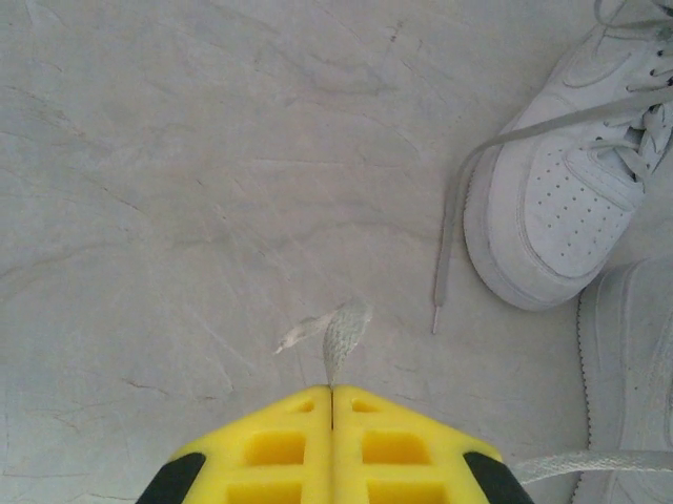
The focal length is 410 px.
(1) Guess how far the point at [188, 265] is from the lens. Give it in centimetres.
Solution: ~24.3 cm
(2) What is the distance between the camera and the point at [328, 455]? Give it in centimetres.
Solution: ~6.4 cm
(3) Tell me how far it is between the point at [148, 212] and the point at [569, 233]. Give it in centimetres.
Solution: ~24.9 cm
(4) Please tell me the depth of the point at [148, 212] as seen from the camera. Give it in centimetres.
Solution: ~24.7 cm
(5) How far away from the viewer does the point at [164, 378] sit? Give it in centimetres.
Solution: ~22.2 cm
